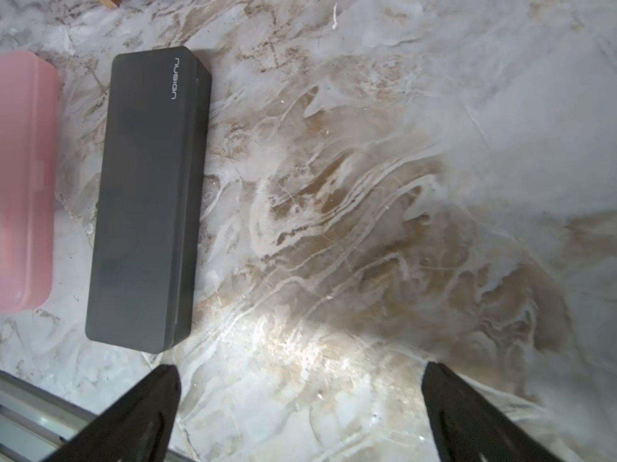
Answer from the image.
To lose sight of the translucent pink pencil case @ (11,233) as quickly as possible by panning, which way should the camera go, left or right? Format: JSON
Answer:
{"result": "right"}
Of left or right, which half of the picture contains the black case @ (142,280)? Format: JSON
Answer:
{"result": "left"}
